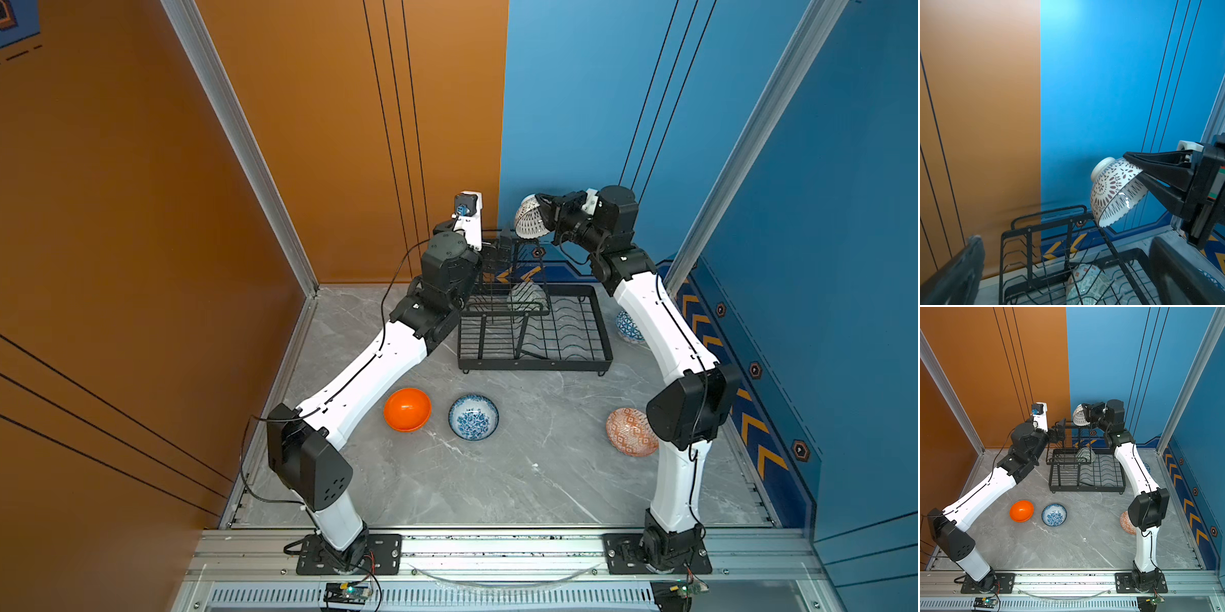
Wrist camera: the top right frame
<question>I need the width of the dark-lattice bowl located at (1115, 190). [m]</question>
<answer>0.077 m</answer>
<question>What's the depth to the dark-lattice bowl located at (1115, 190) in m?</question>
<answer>0.198 m</answer>
